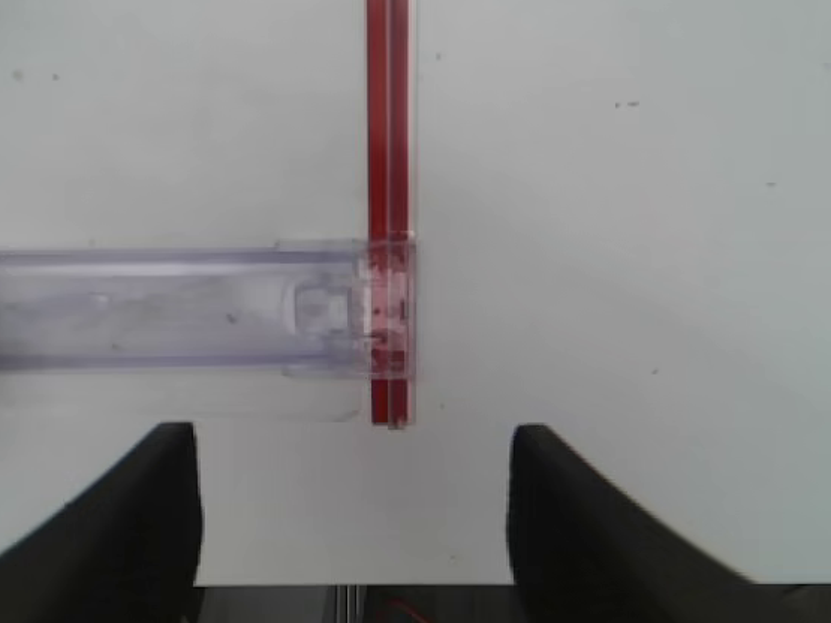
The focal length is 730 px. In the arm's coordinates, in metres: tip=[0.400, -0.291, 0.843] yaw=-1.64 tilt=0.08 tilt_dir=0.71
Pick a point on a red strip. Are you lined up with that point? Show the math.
Red strip: at (387, 228)
Going straight down, the gripper lands at: (369, 307)
Gap right in the picture ≈ 0.004 m
Gap up in the picture ≈ 0.022 m
Picture right, in the arm's axes = (cos(yaw), sin(yaw)) = (cos(-1.64), sin(-1.64)) = (-0.069, -0.998)
Picture up, in the arm's axes = (-sin(yaw), cos(yaw)) = (0.998, -0.069)
Move = gap right × picture right + gap up × picture up = 0.004 × (-0.069, -0.998) + 0.022 × (0.998, -0.069) = (0.022, -0.006) m
Target = tip + move = (0.400, -0.291) + (0.022, -0.006) = (0.422, -0.297) m
Length of the move = √(0.022² + (-0.006)²) = 0.023 m
Lined up (within 0.02 m)? 0.023 ≥ 0.02, so no
